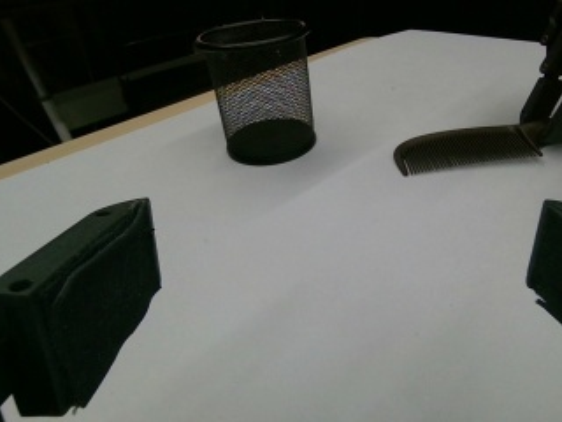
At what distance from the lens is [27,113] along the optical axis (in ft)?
5.211

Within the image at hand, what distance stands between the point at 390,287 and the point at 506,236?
8.5 cm

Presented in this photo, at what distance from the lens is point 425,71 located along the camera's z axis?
0.488m

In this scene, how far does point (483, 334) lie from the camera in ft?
0.566

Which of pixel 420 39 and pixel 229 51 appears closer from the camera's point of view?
pixel 229 51

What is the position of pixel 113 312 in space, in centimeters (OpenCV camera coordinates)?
(-3.2, 2.0, 7.7)

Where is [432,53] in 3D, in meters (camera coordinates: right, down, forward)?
(0.227, -0.235, 0.549)

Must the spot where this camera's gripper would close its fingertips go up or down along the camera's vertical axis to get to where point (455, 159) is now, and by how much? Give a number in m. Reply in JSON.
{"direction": "up", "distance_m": 0.044}

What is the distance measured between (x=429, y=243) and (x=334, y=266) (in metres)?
0.061

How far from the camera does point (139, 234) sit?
0.086 m

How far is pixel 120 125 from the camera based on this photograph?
1.514 feet

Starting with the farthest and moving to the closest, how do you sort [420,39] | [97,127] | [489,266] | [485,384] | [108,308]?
[97,127] > [420,39] > [489,266] > [485,384] > [108,308]

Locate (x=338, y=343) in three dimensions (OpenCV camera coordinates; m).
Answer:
(0.028, 0.064, 0.181)

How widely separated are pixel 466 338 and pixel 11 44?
168.1 centimetres

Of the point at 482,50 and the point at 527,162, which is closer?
the point at 527,162

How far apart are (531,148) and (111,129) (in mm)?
429

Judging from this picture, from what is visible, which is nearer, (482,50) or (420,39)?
(482,50)

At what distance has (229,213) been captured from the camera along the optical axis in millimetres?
282

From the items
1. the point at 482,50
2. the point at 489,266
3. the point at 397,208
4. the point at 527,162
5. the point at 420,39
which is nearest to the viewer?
the point at 489,266

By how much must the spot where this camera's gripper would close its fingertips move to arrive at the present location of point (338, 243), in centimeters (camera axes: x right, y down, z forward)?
(1.6, 1.9, 13.0)

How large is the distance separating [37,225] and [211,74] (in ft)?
0.572

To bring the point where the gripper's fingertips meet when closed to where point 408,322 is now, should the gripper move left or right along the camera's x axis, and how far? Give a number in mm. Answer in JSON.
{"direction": "right", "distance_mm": 43}

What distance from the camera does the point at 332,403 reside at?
0.159 meters

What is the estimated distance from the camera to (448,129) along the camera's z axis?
0.346 meters

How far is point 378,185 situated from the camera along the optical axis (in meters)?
0.286

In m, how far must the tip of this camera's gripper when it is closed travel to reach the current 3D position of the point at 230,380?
0.108

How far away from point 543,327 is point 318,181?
179 millimetres
